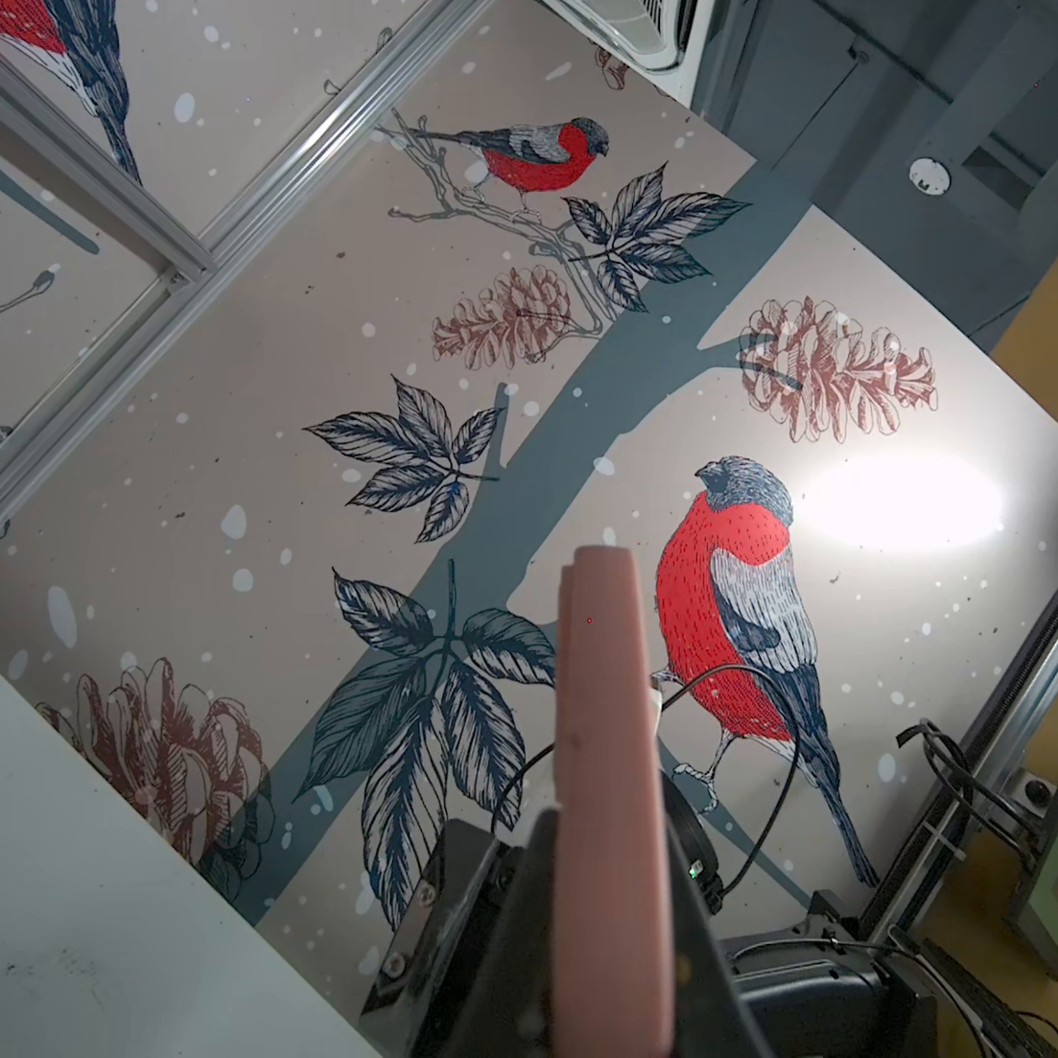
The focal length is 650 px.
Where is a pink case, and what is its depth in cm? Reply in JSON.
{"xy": [610, 935], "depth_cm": 6.1}
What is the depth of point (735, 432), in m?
0.744
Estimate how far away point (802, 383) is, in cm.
75.4
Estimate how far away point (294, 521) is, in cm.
72.3
